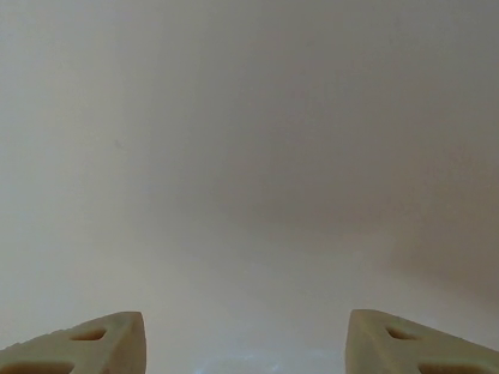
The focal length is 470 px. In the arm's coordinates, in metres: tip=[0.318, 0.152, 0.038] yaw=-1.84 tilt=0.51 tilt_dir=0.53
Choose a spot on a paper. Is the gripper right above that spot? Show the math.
Paper: at (247, 118)
Where the gripper would land: (289, 285)
Error right in the image ~ -0.010 m
Error up in the image ~ 0.042 m
Image right, in the arm's axes = (cos(yaw), sin(yaw)) = (cos(-1.84), sin(-1.84)) = (-0.266, -0.964)
Image up, in the arm's axes = (-sin(yaw), cos(yaw)) = (0.964, -0.266)
Move = error right * image right + error up * image up = -0.010 * (-0.266, -0.964) + 0.042 * (0.964, -0.266) = (0.043, -0.002) m
New position = tip + move = (0.318, 0.152) + (0.043, -0.002) = (0.361, 0.150) m
Distance to move = sqrt(0.043**2 + (-0.002)**2) = 0.043 m
Lined up (within 0.02 m)? 0.043 >= 0.02, so no
